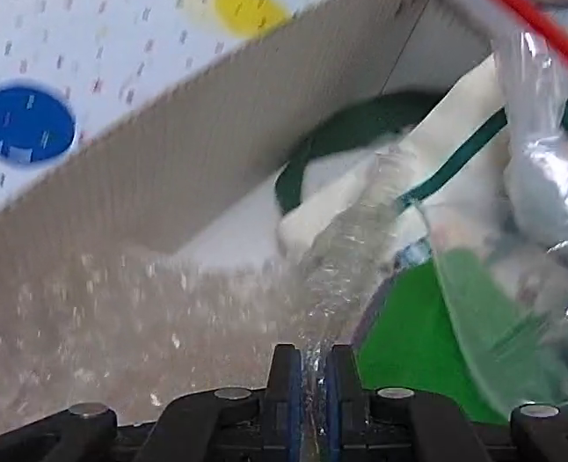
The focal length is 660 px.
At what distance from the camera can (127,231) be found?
0.217 meters

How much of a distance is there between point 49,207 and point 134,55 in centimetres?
16.9

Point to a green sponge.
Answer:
(407,331)

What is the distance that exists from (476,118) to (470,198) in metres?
0.034

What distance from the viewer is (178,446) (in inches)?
3.26

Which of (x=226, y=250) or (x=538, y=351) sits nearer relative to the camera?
(x=538, y=351)

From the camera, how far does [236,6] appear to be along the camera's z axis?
346 millimetres

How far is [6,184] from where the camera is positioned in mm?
269

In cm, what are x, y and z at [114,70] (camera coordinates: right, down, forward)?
(-8.3, -7.7, 30.9)

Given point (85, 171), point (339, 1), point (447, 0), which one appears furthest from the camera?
point (447, 0)

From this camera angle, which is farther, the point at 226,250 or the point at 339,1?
the point at 226,250

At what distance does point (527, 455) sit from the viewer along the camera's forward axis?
0.280 ft

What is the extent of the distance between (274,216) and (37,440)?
0.210 meters

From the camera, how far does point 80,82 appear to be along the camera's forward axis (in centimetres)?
30.1

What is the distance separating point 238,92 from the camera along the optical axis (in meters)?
0.212

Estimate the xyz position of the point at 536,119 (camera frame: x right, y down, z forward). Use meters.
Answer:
(0.084, -0.037, 0.205)

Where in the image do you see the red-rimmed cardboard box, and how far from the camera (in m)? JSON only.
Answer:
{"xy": [143, 137], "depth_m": 0.185}

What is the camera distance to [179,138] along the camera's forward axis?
0.202 m

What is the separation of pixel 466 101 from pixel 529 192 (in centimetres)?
5.6
